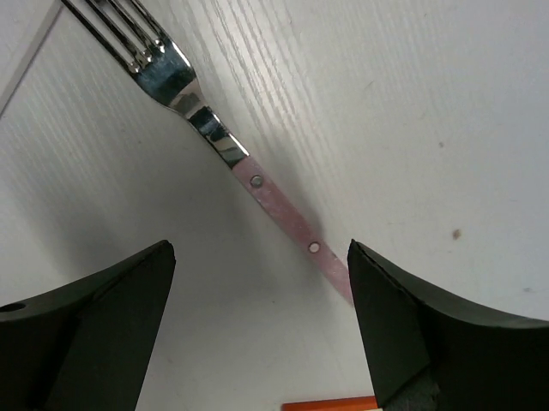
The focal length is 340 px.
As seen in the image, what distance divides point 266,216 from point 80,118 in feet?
0.316

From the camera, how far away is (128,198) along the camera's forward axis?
160 millimetres

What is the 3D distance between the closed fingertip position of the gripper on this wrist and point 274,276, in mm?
41

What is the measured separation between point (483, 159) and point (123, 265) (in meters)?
0.187

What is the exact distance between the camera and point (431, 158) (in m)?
0.179

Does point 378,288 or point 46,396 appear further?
point 378,288

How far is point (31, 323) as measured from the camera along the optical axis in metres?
0.062

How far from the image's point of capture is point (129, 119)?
0.150 m

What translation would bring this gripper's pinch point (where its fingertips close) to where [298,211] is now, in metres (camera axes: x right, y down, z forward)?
(0.018, -0.016, 0.027)

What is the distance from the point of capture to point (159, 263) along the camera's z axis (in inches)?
5.09

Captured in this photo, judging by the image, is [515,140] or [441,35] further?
[515,140]

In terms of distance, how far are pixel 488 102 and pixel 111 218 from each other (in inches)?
7.93

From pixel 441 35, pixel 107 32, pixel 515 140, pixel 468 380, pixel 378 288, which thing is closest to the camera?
pixel 468 380

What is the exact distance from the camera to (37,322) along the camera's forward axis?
0.063 meters

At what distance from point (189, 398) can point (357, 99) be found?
195 mm

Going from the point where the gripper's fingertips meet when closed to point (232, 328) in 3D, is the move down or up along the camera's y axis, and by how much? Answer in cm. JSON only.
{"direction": "down", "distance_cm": 5.1}

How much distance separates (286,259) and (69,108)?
0.413 feet

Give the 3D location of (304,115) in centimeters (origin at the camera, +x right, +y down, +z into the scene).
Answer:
(1.4, -4.6, 16.2)

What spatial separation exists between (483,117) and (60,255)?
22.8cm

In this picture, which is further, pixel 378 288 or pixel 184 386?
pixel 184 386

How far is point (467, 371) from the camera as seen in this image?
0.194ft

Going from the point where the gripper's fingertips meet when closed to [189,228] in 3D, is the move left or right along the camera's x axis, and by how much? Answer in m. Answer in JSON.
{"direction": "left", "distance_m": 0.037}

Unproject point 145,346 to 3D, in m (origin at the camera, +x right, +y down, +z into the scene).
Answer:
(-0.045, 0.047, 0.116)

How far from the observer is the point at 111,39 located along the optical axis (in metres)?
0.140

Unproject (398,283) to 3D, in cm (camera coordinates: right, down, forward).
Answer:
(3.5, 2.1, 9.4)

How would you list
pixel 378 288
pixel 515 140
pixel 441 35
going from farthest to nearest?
pixel 515 140 → pixel 441 35 → pixel 378 288

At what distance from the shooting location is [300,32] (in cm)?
15.1
